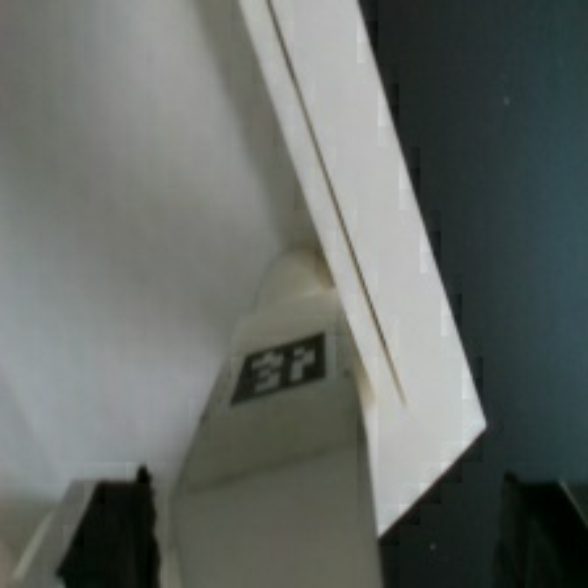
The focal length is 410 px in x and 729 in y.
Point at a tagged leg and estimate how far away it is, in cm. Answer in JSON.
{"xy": [276, 434], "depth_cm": 9.1}
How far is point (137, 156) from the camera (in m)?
0.147
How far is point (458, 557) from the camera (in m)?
0.185
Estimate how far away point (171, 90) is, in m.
0.143
